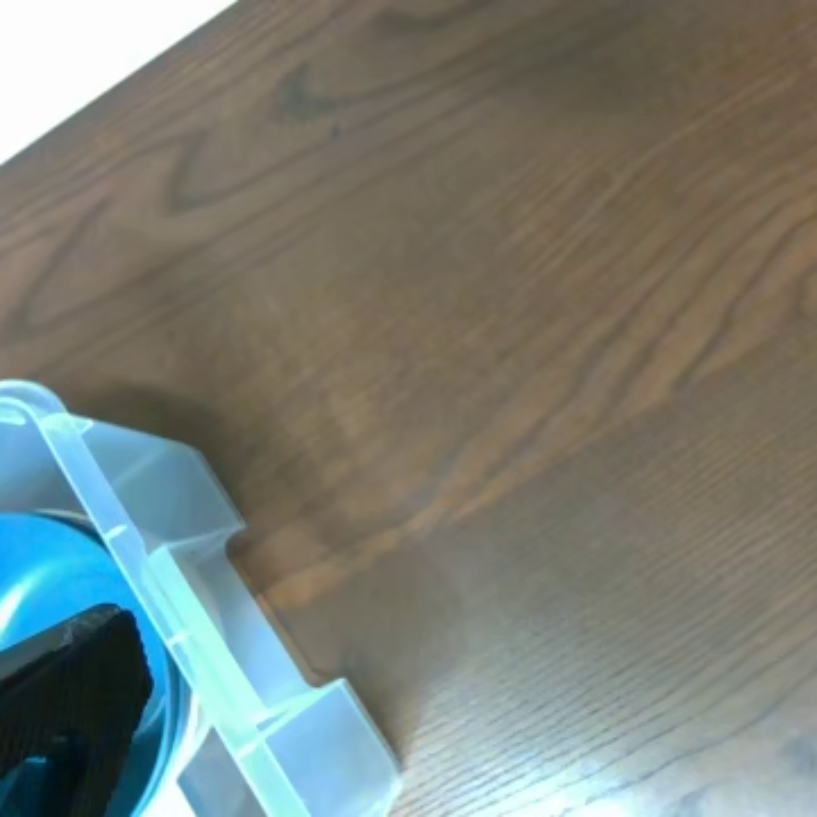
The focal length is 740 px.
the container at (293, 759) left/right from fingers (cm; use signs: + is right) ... -8.4
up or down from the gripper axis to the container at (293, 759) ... down
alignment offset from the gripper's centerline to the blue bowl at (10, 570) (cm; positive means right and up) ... [-25.7, -17.2]
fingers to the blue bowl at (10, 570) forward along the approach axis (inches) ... 9.7
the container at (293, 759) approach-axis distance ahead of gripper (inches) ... 6.0
